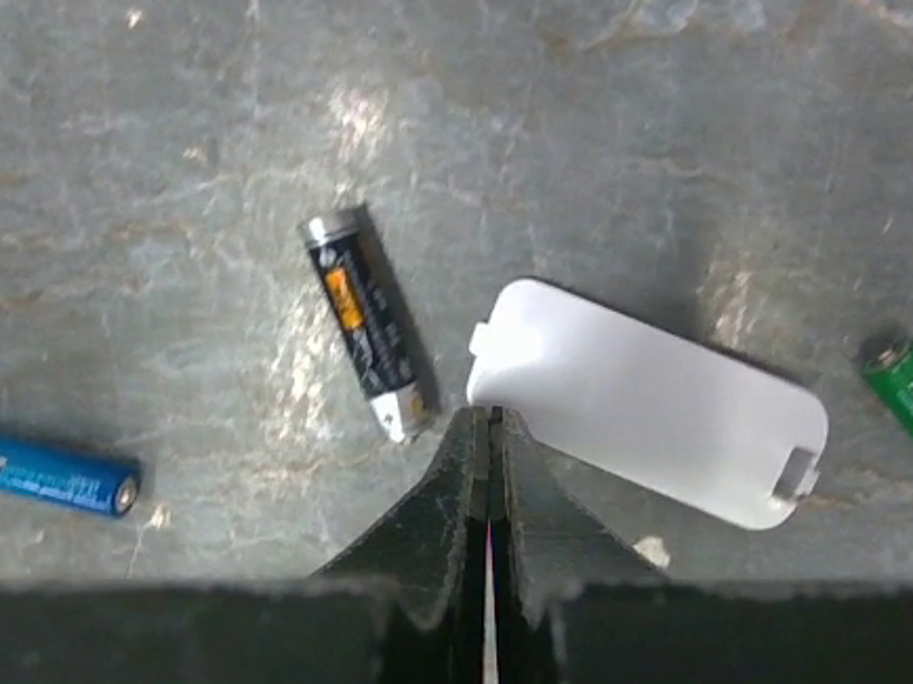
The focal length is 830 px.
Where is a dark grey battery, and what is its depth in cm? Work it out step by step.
Pixel: (373, 337)
Edges: (327, 215), (412, 437)
Span in pixels = sqrt((412 - 327)**2 + (437 - 215)**2) = 238 px
Physical span ~ 4.2 cm
Depth = focal length * physical span / span in pixels = 830 * 4.2 / 238 = 14.6 cm
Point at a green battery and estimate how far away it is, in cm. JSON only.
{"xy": [911, 388], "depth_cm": 13.2}
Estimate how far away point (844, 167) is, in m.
0.136
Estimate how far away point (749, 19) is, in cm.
13.4
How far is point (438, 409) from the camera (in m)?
0.154
